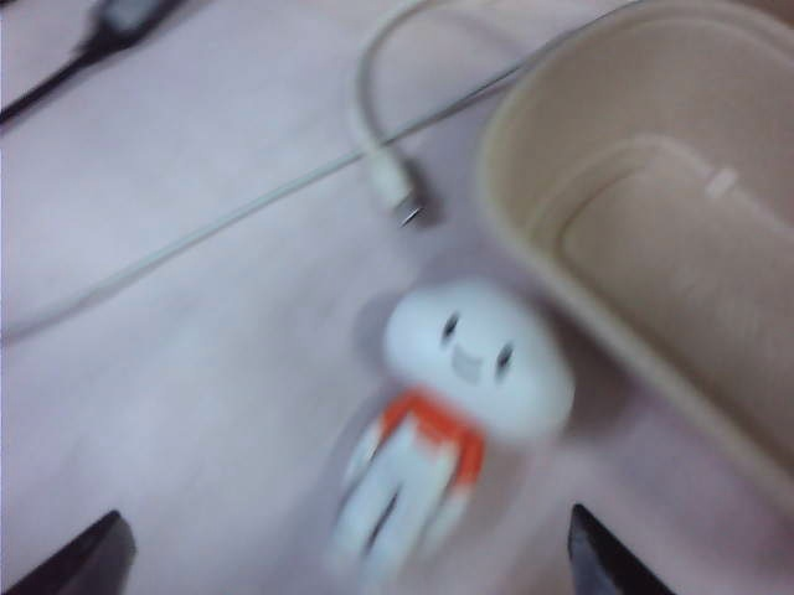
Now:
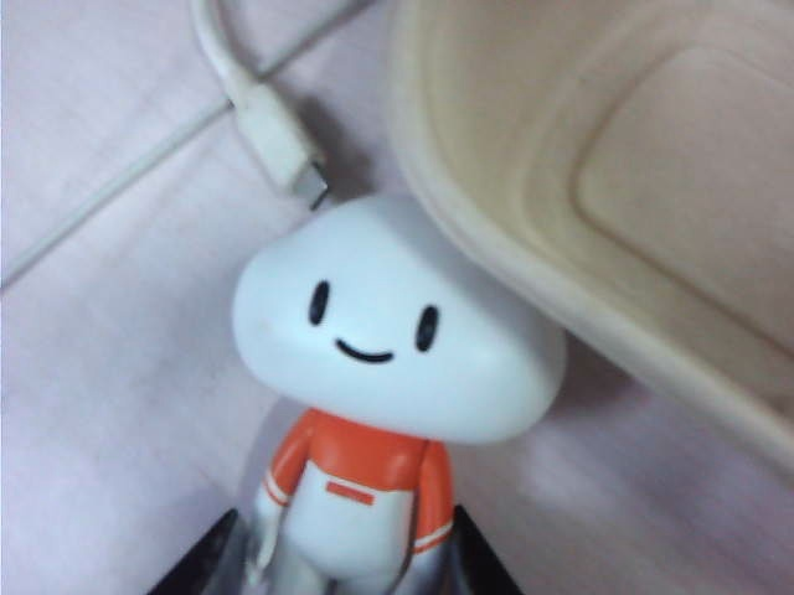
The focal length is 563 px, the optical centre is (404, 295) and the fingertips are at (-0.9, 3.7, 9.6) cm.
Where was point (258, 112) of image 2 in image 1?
[382, 164]
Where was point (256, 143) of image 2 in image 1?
[375, 182]
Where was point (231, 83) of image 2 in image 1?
[366, 145]
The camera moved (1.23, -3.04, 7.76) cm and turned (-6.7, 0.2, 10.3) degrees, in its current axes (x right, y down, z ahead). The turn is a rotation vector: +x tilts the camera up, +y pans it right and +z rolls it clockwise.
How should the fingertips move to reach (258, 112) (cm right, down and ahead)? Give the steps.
In image 1: (382, 164)
Lens distortion: small
With the camera's turn undone = (382, 164) rotated by (6.7, -0.2, -10.3) degrees = (349, 99)
Parallax in x = 349 - 258 = 91 px
Pixels from centre = 349 - 404 = -55 px
Depth = (focal length * move right - pixels from centre * move ahead) / parallax = (563 * 1.23 - (-55) * 7.76) / 91 = (692.49 - (-426.8)) / 91 = 1119.29 / 91 = 12.3 cm
Right of the camera = (x - centre x) * depth / focal length = (258 - 404) * 12.3 / 563 = -3.2 cm
Down from the camera = (y - centre y) * depth / focal length = (112 - 295) * 12.3 / 563 = -4.0 cm
Offset = (right, down, depth) - fingertips = (-3.2, -4.0, 12.3) - (-0.9, 3.7, 9.6) = (-2.3, -7.7, 2.7) cm
Between the fingers? no
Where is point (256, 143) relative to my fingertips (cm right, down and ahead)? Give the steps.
In image 1: (375, 182)
Lens distortion: small
With the camera's turn undone = (375, 182) rotated by (6.7, -0.2, -10.3) degrees = (346, 119)
Parallax in x = 346 - 256 = 90 px
Pixels from centre = 346 - 404 = -58 px
Depth = (focal length * move right - pixels from centre * move ahead) / parallax = (563 * 1.23 - (-58) * 7.76) / 90 = (692.49 - (-450.08)) / 90 = 1142.57 / 90 = 12.7 cm
Right of the camera = (x - centre x) * depth / focal length = (256 - 404) * 12.7 / 563 = -3.3 cm
Down from the camera = (y - centre y) * depth / focal length = (143 - 295) * 12.7 / 563 = -3.4 cm
Offset = (right, down, depth) - fingertips = (-3.3, -3.4, 12.7) - (-0.9, 3.7, 9.6) = (-2.4, -7.1, 3.1) cm
Between the fingers? no
